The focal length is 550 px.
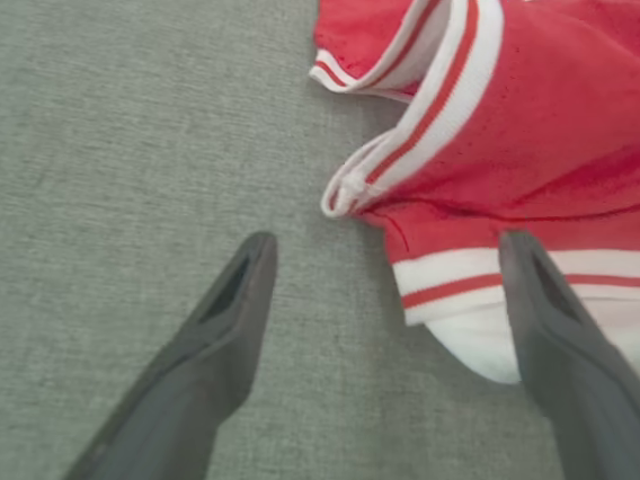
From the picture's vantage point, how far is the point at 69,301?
14.2 cm

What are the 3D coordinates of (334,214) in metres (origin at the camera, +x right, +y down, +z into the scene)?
(0.004, -0.007, 0.151)

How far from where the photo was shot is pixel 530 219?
0.522ft

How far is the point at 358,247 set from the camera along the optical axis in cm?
16.3

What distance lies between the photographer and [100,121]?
6.86 inches

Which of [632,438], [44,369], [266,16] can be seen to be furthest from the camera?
[266,16]

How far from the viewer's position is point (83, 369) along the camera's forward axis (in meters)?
0.13

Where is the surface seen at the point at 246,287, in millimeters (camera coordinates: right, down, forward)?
(-12, 8, 93)

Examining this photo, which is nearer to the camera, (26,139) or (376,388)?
(376,388)

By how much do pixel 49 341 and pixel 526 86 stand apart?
0.14 meters

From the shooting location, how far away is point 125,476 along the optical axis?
0.215ft

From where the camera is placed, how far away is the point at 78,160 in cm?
16.5

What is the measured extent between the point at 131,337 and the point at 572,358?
0.350 feet

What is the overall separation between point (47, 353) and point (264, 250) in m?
0.07

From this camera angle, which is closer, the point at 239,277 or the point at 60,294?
the point at 239,277

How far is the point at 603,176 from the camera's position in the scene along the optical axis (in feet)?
0.54

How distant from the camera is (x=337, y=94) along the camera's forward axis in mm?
200

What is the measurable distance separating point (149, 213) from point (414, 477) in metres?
0.10

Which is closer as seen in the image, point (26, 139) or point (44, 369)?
point (44, 369)

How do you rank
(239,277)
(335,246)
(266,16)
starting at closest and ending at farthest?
(239,277), (335,246), (266,16)

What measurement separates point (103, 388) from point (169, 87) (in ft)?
0.34

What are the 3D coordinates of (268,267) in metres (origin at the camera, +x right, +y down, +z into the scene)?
(-0.009, 0.005, 0.101)

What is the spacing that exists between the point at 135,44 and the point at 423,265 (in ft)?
0.44
